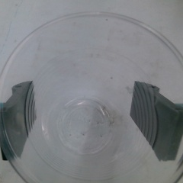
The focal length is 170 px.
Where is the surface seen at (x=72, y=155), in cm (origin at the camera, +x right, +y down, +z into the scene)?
(-1.4, 4.7, 12.0)

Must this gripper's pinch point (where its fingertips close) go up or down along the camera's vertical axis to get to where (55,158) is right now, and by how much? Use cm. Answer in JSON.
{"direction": "down", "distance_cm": 4.1}

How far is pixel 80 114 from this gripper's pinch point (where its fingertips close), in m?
0.035

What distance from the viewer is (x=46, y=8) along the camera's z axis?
185mm

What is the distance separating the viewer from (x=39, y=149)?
0.120 m

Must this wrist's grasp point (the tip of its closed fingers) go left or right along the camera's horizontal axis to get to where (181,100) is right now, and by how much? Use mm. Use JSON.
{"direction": "right", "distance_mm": 79}

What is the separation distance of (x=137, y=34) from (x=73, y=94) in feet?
0.304

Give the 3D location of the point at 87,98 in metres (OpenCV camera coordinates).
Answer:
(-0.004, 0.007, 0.153)

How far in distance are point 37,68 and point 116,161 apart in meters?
0.108

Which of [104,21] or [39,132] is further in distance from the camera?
[104,21]

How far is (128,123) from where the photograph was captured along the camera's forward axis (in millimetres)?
139

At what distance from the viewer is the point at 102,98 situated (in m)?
0.154

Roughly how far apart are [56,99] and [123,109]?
5.9cm

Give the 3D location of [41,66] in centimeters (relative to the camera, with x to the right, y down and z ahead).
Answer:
(-5.0, -2.5, 16.0)

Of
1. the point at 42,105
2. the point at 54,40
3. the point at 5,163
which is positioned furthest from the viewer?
the point at 54,40

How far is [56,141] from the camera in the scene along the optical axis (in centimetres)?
12.5

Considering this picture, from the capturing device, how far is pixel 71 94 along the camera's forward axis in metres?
0.150

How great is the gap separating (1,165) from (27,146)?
0.024 m

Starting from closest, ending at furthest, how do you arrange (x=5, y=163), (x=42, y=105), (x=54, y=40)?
(x=5, y=163) → (x=42, y=105) → (x=54, y=40)

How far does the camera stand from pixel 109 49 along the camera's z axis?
17.2cm

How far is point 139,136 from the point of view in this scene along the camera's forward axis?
130 mm

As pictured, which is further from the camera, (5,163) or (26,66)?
(26,66)

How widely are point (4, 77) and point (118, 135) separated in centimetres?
11.9

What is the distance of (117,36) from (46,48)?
7.5 cm

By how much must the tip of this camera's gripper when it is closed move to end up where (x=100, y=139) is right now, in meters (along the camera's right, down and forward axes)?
(0.013, 0.029, 0.015)

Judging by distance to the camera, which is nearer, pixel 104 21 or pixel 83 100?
pixel 83 100

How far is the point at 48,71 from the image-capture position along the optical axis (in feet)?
0.522
